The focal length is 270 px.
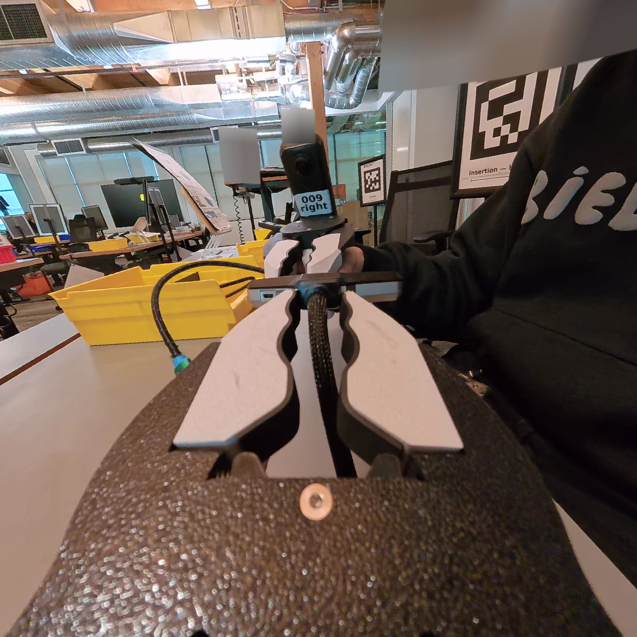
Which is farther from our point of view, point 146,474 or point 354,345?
point 354,345

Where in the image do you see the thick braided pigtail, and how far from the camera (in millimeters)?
(318,344), 112 millimeters

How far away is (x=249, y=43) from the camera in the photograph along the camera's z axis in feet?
9.421

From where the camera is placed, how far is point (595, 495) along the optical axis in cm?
22.2

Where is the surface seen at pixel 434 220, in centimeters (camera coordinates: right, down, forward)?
(59.7, -50.6, 137.5)

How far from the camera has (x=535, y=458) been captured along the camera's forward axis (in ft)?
0.859

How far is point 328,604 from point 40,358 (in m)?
0.631

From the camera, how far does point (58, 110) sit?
14.220 ft

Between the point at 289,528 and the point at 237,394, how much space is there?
3.6 centimetres

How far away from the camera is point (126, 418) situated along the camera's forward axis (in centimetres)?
28.6

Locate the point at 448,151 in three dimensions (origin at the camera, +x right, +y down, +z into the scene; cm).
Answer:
(174.6, -224.6, 359.3)

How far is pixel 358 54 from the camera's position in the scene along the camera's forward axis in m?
2.993

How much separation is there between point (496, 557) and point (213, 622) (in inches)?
1.71

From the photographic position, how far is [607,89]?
0.816 ft

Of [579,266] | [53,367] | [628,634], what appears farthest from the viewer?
[53,367]

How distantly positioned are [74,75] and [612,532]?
674.3cm

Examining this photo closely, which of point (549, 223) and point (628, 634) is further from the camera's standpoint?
point (549, 223)

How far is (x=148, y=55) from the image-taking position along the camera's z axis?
2878 millimetres
